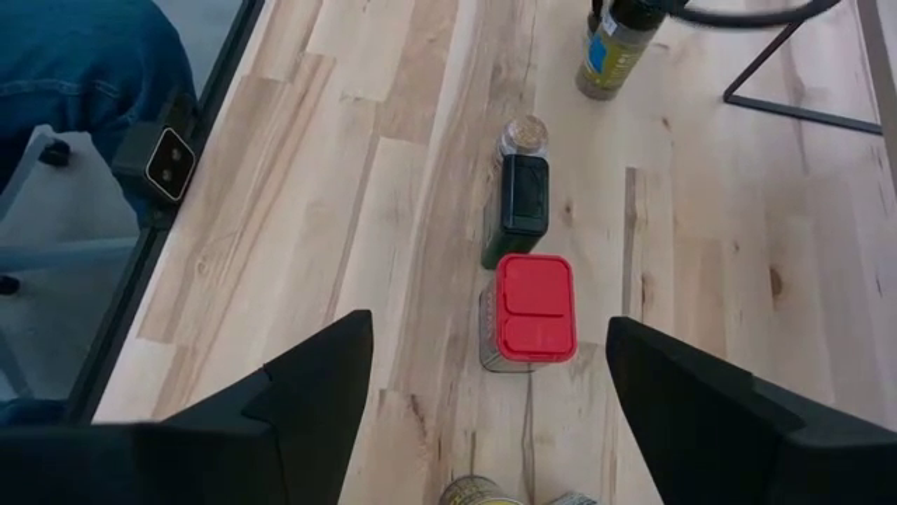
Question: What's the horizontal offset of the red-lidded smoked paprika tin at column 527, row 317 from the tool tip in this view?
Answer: 3.6 cm to the right

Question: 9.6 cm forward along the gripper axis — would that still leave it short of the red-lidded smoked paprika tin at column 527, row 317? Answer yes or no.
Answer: yes

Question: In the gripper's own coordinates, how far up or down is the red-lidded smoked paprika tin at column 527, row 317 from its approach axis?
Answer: 7.5 cm down

